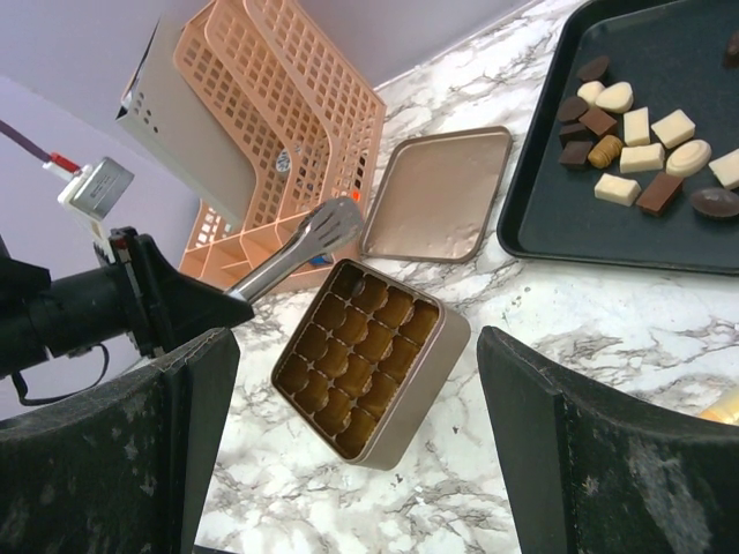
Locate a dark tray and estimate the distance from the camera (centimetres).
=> (543, 196), 49 centimetres
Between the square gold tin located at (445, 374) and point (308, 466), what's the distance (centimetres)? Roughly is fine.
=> My estimate is 21 centimetres.
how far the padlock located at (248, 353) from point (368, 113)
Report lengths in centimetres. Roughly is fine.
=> There isn't a padlock in this view.
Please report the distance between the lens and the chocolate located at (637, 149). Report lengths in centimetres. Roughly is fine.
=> Maybe 43 centimetres.
